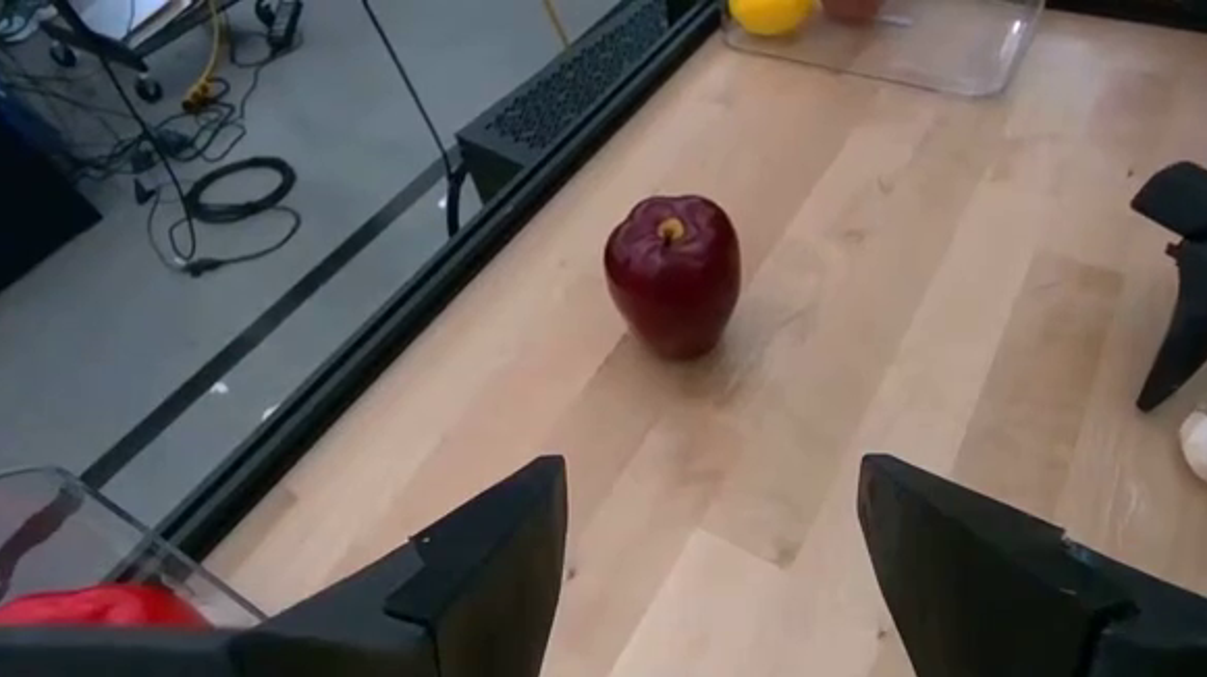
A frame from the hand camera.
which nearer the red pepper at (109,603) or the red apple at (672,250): The red pepper.
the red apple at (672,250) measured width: 6 cm.
